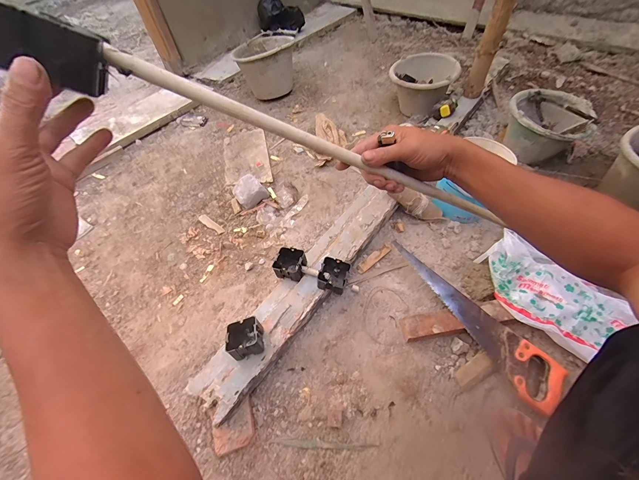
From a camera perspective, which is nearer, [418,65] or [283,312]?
[283,312]

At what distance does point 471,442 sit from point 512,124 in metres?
0.910

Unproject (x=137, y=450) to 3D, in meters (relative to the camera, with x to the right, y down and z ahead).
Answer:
(-0.126, 0.146, 0.204)

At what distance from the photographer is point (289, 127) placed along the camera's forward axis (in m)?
0.337

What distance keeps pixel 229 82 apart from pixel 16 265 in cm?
164.6

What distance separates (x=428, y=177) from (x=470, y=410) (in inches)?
20.09

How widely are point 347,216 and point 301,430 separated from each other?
21.41 inches

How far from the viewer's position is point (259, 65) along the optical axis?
1299 mm

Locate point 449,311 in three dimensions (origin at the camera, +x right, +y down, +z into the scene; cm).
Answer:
(30.3, 16.6, 68.8)

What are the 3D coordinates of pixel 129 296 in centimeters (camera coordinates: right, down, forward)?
(-55.8, 16.6, 86.9)

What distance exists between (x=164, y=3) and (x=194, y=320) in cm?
155.1

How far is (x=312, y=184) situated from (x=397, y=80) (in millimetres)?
548

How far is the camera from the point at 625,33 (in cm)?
161.5

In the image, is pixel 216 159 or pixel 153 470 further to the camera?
pixel 216 159

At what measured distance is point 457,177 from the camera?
0.401 m

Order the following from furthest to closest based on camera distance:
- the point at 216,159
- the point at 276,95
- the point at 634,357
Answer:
the point at 276,95 > the point at 216,159 > the point at 634,357

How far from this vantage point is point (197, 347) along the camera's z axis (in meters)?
0.729

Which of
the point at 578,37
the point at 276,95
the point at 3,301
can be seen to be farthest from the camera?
the point at 578,37

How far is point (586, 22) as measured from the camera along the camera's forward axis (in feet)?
5.738

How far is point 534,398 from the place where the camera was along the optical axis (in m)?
0.595

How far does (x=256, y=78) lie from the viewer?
1.337 metres

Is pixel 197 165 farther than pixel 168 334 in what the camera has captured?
Yes

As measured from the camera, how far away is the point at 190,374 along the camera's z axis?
697 millimetres
